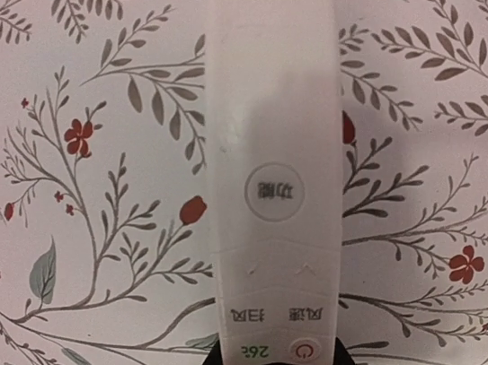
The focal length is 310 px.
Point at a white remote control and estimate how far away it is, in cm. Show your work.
Position in the image: (271, 160)
Endpoints: (208, 176), (342, 173)
Size in the image = √((342 - 208)² + (176 - 173)²) = 134 px
Actual size ≈ 2.8 cm
Depth = focal length × actual size / size in the image = 310 × 2.8 / 134 = 6.5 cm
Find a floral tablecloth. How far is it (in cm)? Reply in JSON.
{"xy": [454, 160], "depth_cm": 8.4}
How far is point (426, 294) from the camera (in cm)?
9.1
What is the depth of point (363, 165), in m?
0.086
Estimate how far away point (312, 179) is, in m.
0.064
